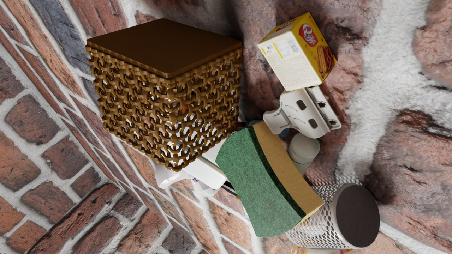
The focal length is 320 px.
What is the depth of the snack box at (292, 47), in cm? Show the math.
Edge pixels: (282, 23), (317, 85)
True size parallel to the image plane ≈ 12.2 cm
Size in the image = sqrt((317 - 282)^2 + (85 - 23)^2) = 71 px
Distance from the camera = focal length * true size / size in the image = 320 * 12.2 / 71 = 55.0 cm
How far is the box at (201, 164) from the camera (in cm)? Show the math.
Edge pixels: (156, 165), (226, 138)
True size parallel to the image plane ≈ 21.7 cm
Size in the image = sqrt((226 - 156)^2 + (165 - 138)^2) = 75 px
Distance from the camera = focal length * true size / size in the image = 320 * 21.7 / 75 = 92.6 cm
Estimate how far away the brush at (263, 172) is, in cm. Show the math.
Edge pixels: (231, 134), (294, 226)
True size parallel to the image plane ≈ 26.5 cm
Size in the image = sqrt((294 - 231)^2 + (226 - 134)^2) = 112 px
Distance from the camera = focal length * true size / size in the image = 320 * 26.5 / 112 = 75.7 cm
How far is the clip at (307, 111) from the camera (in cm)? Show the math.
Edge pixels: (263, 120), (339, 121)
True size parallel to the image plane ≈ 15.8 cm
Size in the image = sqrt((339 - 263)^2 + (121 - 120)^2) = 76 px
Distance from the camera = focal length * true size / size in the image = 320 * 15.8 / 76 = 66.5 cm
